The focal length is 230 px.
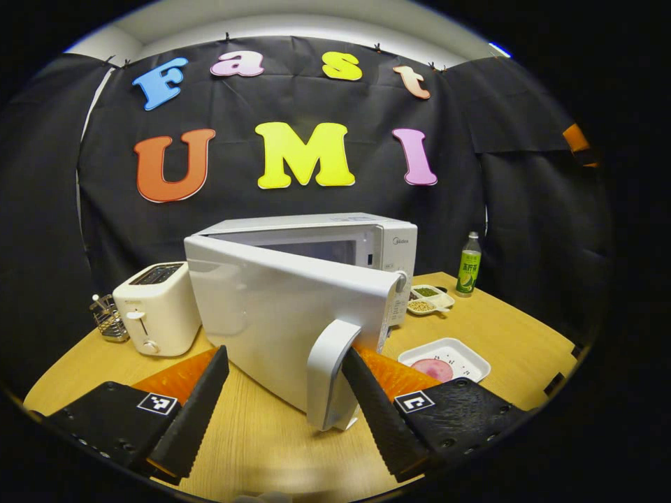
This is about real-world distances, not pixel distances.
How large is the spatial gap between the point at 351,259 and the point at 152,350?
16.45 inches

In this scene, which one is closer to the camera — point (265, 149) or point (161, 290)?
point (161, 290)

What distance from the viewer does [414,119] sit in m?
0.78

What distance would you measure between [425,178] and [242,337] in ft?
2.93

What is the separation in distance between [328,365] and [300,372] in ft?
0.28

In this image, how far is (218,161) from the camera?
1.965 feet

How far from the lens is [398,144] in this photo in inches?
30.73

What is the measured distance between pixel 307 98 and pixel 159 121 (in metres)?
0.56

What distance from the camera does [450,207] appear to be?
2.778 feet

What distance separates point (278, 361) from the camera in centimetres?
20.1

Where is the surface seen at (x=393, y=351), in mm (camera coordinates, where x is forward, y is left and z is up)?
(362, -113, -201)

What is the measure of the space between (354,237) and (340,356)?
27.8 centimetres

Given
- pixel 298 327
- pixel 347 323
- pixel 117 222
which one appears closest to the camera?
pixel 347 323

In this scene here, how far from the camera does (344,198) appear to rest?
0.76 meters

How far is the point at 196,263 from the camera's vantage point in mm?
267

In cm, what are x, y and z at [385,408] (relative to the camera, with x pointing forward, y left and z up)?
(7.1, -2.6, -7.4)

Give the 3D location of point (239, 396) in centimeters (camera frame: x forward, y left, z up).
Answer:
(23.5, 12.4, -23.9)

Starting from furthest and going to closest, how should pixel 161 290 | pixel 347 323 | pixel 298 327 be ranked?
pixel 161 290 → pixel 298 327 → pixel 347 323

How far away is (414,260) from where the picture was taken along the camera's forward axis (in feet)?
1.30

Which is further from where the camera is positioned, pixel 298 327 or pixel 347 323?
pixel 298 327

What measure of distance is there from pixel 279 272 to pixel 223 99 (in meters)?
0.82

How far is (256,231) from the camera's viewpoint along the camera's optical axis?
32.2 centimetres

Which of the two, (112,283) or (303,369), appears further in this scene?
(112,283)
